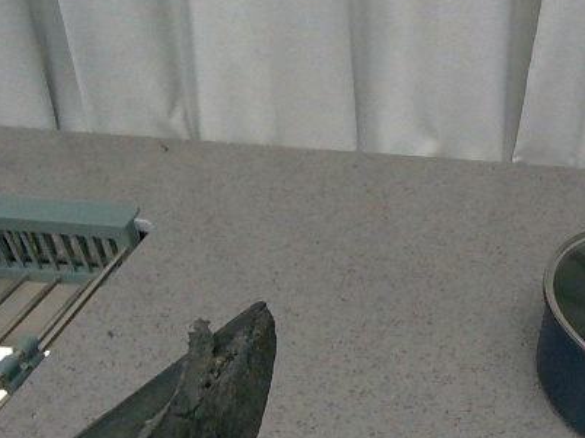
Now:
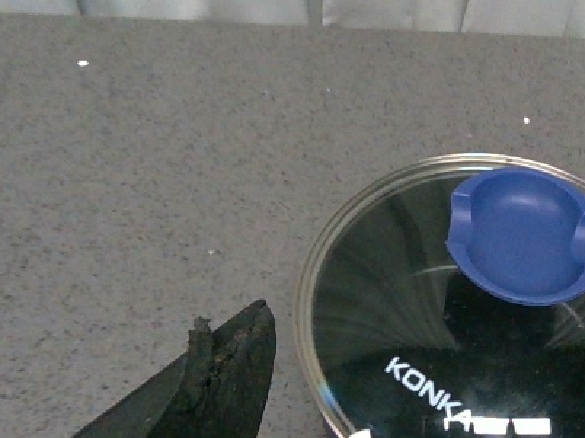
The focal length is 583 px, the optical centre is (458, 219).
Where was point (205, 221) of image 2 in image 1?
[452, 271]
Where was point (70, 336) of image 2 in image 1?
[381, 323]
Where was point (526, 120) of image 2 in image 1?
out of view
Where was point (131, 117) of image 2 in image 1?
[398, 210]
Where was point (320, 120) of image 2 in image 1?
[517, 218]
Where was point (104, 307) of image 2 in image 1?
[398, 310]
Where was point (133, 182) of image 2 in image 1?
[404, 246]
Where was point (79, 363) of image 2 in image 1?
[388, 337]
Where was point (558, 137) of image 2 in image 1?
out of view
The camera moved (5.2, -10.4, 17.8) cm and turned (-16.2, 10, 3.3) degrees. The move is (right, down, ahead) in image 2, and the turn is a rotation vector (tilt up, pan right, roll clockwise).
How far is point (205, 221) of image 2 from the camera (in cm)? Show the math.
Same point in image 1: (452, 271)
Lens distortion: small
Corrected for the turn = (452, 271) rotated by (16.2, -10, -3.3) degrees = (346, 107)
Disparity in x = 346 - 205 = 141 px
Pixels from centre = 346 - 458 = -112 px
Depth = (focal length * move right - pixels from centre * move ahead) / disparity = (583 * 5.2 - (-112) * 17.8) / 141 = (3031.6 - (-1993.6)) / 141 = 5025.2 / 141 = 35.6 cm
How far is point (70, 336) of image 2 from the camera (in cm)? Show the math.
Same point in image 1: (381, 323)
Lens distortion: small
Corrected for the turn = (381, 323) rotated by (16.2, -10, -3.3) degrees = (276, 165)
Disparity in x = 276 - 70 = 206 px
Pixels from centre = 276 - 458 = -182 px
Depth = (focal length * move right - pixels from centre * move ahead) / disparity = (583 * 5.2 - (-182) * 17.8) / 206 = (3031.6 - (-3239.6)) / 206 = 6271.2 / 206 = 30.4 cm
